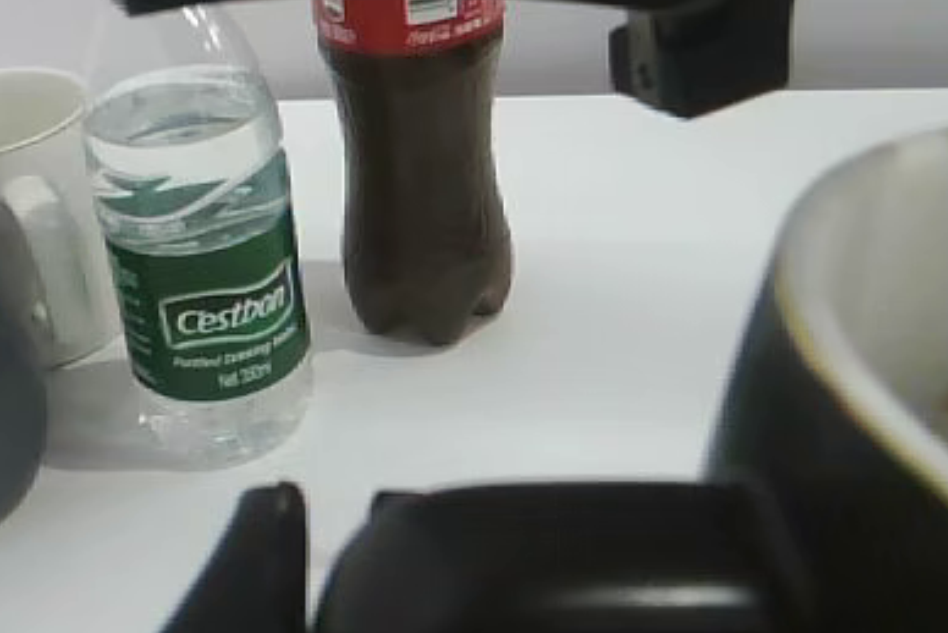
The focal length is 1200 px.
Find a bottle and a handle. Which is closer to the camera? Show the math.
Bottle: at (184, 133), depth ≈ 33.4 cm
Handle: at (57, 311), depth ≈ 41.3 cm
Comparison: 33.4 < 41.3
Closer: bottle
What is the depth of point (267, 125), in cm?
34.9
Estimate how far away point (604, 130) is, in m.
0.572
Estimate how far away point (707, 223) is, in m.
0.485
